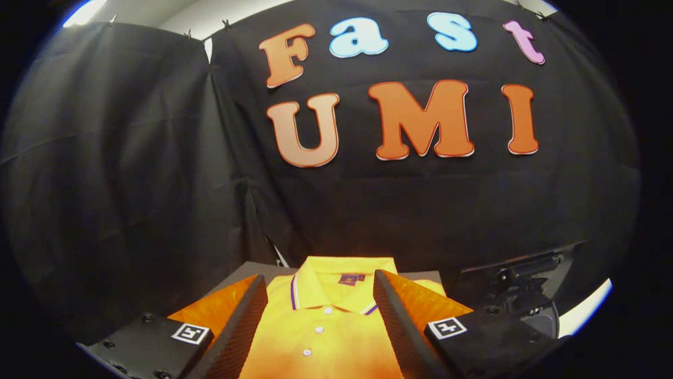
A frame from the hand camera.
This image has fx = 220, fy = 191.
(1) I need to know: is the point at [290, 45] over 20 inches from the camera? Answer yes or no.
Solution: yes
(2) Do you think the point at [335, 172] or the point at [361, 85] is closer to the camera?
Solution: the point at [361, 85]
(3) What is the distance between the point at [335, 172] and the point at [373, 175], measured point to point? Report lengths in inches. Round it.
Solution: 6 inches
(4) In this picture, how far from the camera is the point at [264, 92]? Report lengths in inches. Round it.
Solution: 37 inches
